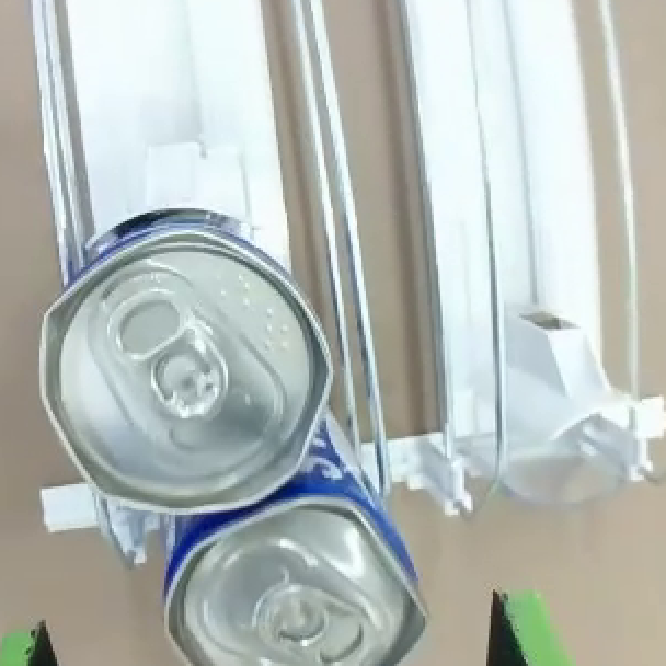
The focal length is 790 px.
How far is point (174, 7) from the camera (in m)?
0.243
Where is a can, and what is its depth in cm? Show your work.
Location: (182, 347)
Opposite edges: (63, 446), (296, 290)
Size in pixels = √((296 − 63)² + (446 − 290)²) = 280 px
Actual size ≈ 5.0 cm
Depth = focal length × actual size / size in pixels = 790 × 5.0 / 280 = 14.1 cm
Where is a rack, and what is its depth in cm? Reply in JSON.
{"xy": [529, 215], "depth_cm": 27.0}
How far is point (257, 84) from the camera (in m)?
0.251
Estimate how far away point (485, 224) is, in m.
0.270
